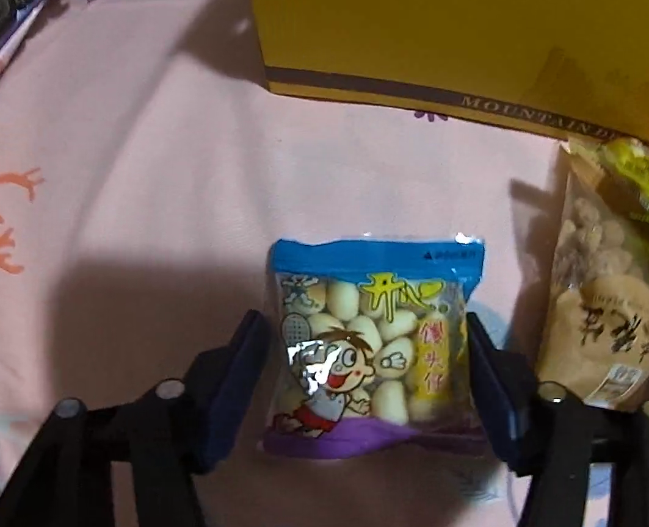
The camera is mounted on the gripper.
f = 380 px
> Distance from camera: which is greater, pixel 345,509 or pixel 77,286?
pixel 77,286
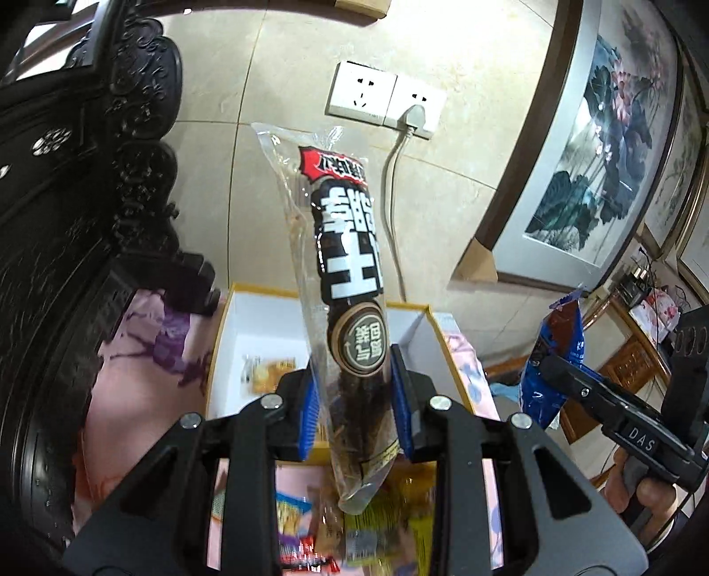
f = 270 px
> Distance from camera: which is greater, pixel 531,253 or pixel 378,80?
pixel 531,253
